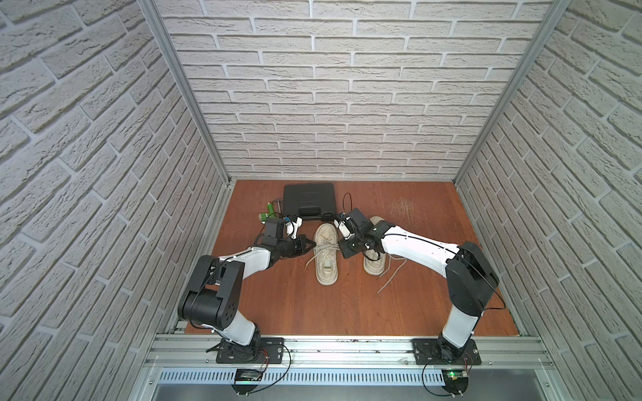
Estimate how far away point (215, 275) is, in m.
0.52
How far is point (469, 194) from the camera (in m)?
1.18
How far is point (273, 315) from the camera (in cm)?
83.1
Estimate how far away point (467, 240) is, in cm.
102.2
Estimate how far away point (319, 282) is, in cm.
88.6
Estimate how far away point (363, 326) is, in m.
0.81
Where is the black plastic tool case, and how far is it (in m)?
(314, 199), 1.101 m
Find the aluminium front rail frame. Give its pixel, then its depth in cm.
(518, 369), 75.3 cm
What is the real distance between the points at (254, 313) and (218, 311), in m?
0.42
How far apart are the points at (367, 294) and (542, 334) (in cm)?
56.0
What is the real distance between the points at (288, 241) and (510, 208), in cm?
82.3
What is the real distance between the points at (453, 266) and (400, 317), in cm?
43.7
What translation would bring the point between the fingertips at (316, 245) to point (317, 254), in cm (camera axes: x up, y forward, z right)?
-3.7, 0.3, 0.6
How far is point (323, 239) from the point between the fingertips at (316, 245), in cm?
5.2
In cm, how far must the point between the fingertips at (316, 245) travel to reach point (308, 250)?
6.4
